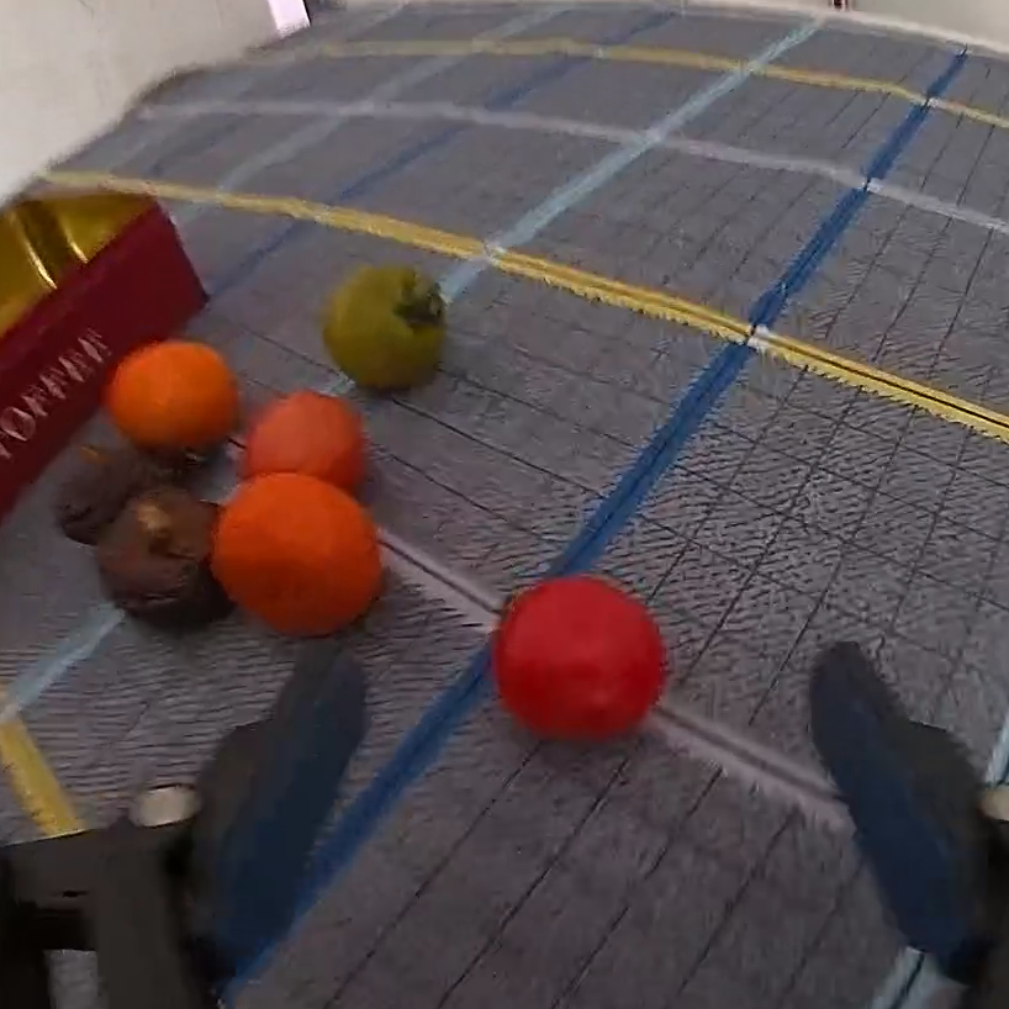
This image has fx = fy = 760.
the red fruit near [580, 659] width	30mm
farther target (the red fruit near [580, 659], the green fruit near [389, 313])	the green fruit
